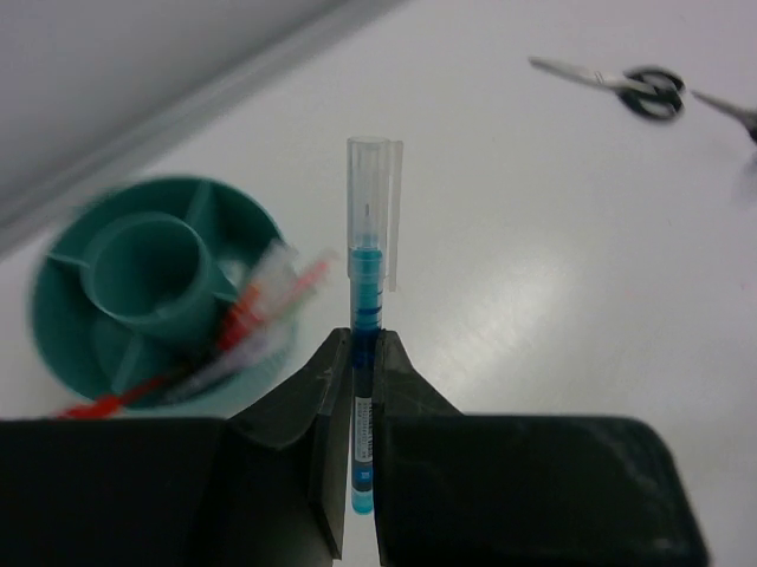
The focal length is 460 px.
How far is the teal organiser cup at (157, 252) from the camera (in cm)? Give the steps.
Actual span ~ 14.3 cm
Opposite edges: (69, 388), (206, 179)
Apparent span = sqrt((206 - 69)**2 + (388 - 179)**2) = 250 px
Distance = focal length * actual span / apparent span = 460 * 14.3 / 250 = 26.3 cm
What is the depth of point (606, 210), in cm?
41.6
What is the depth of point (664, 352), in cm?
37.1
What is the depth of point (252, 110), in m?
0.433
